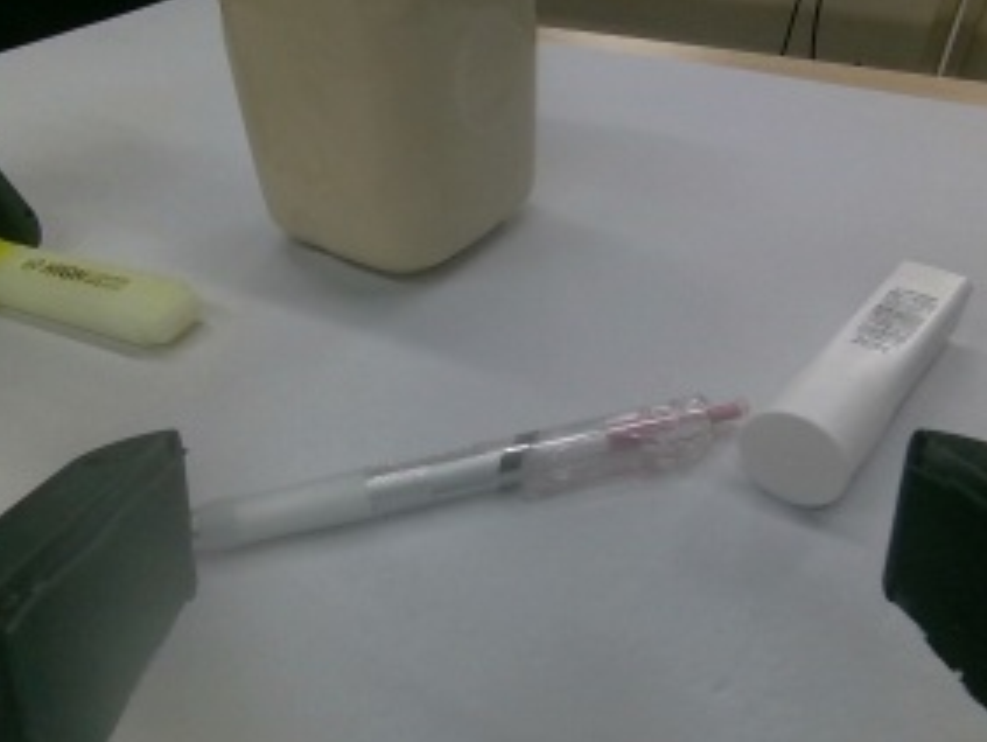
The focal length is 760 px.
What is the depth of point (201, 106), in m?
0.403
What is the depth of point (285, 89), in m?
0.226
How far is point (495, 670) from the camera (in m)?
0.149
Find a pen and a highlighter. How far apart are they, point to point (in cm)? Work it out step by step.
Pen: pixel (645, 439), depth ≈ 18.6 cm
Highlighter: pixel (131, 306), depth ≈ 23.3 cm
Gap in the image plane ≈ 15.2 cm
Depth gap = 23.3 − 18.6 = 4.7 cm
Straight-line distance = √(gap in the image plane² + depth gap²) = √(15.2² + 4.7²) = 15.9 cm
